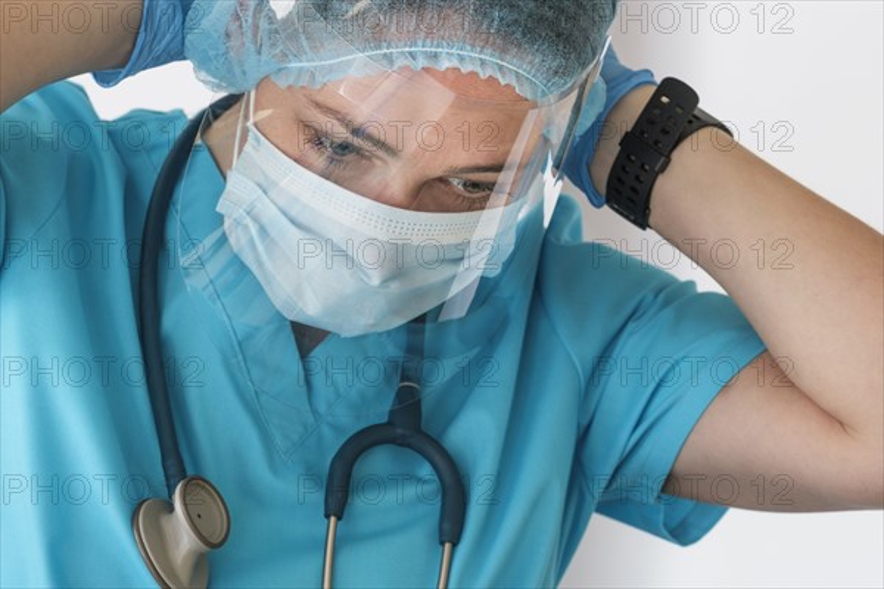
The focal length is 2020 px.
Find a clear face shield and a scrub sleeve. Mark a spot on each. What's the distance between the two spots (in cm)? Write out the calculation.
Clear face shield: pixel (385, 195), depth ≈ 93.0 cm
Scrub sleeve: pixel (640, 374), depth ≈ 106.0 cm
Gap across the image ≈ 15.7 cm
Depth gap = 106.0 - 93.0 = 13.0 cm
Distance = √(gap across the image² + depth gap²) = √(15.7² + 13.0²) = 20.4 cm
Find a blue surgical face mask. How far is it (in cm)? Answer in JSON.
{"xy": [351, 245], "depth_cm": 94.2}
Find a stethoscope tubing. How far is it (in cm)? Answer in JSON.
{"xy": [153, 295], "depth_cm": 97.6}
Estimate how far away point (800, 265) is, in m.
1.012
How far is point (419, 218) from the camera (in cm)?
93.9
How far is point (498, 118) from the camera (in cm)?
91.8
